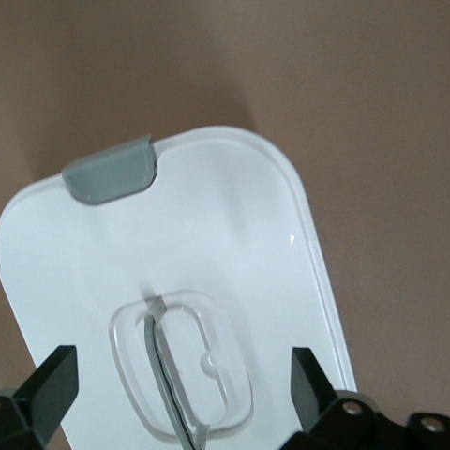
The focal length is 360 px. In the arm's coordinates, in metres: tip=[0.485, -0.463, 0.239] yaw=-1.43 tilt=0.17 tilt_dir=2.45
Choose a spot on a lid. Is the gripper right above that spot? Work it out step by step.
Lid: pixel (190, 276)
Spot straight below the gripper: (207, 295)
Offset right in the picture ≈ -0.011 m
Offset up in the picture ≈ 0.014 m
Picture right, in the arm's axes = (cos(yaw), sin(yaw)) = (cos(-1.43), sin(-1.43)) = (0.140, -0.990)
Picture up, in the arm's axes = (-sin(yaw), cos(yaw)) = (0.990, 0.140)
Move = offset right × picture right + offset up × picture up = -0.011 × (0.140, -0.990) + 0.014 × (0.990, 0.140) = (0.012, 0.013) m
New position = tip + move = (0.485, -0.463) + (0.012, 0.013) = (0.497, -0.450) m
Length of the move = √(0.012² + 0.013²) = 0.018 m
Lined up (within 0.02 m)? 0.018 < 0.02, so yes
